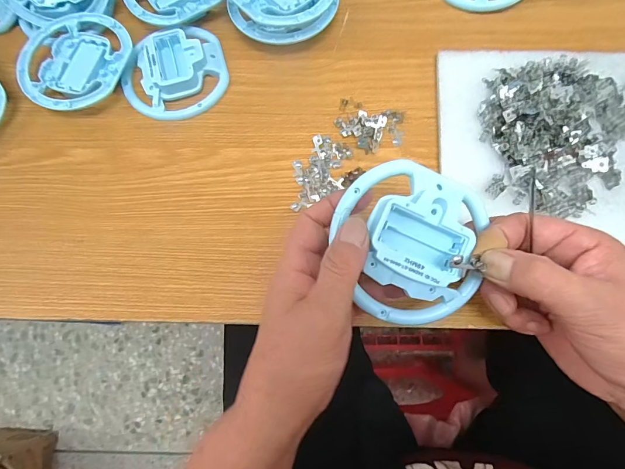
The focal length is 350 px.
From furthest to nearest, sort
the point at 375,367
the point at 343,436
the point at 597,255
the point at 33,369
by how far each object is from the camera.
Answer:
the point at 33,369, the point at 375,367, the point at 343,436, the point at 597,255

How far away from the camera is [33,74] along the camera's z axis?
33.2 cm

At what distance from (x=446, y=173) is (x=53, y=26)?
0.401m

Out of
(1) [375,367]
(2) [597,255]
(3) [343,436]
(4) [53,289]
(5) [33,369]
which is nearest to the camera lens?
(2) [597,255]

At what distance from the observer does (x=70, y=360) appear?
1063 millimetres

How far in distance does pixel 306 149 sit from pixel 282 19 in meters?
0.116

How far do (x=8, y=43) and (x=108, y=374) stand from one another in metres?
0.943

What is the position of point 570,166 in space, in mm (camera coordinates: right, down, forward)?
(211, -55, 288)

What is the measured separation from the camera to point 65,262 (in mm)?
294

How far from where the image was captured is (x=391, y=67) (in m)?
0.339

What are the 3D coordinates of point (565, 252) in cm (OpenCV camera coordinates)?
(14.6, 1.1, 20.3)

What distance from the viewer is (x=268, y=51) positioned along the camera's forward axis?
349 millimetres

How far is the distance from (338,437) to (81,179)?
1.109 feet

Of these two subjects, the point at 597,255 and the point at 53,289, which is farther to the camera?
the point at 53,289

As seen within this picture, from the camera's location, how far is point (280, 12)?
32.0 centimetres

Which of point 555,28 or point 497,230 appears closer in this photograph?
point 497,230

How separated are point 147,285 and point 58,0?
0.985 feet

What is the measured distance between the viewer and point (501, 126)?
0.296 m

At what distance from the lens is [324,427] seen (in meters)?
0.339

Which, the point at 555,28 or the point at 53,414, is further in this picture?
the point at 53,414

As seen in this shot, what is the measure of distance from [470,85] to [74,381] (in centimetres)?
126.5

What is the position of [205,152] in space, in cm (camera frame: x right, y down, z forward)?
(-9.6, -7.4, 31.8)

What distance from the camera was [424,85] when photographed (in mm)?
331
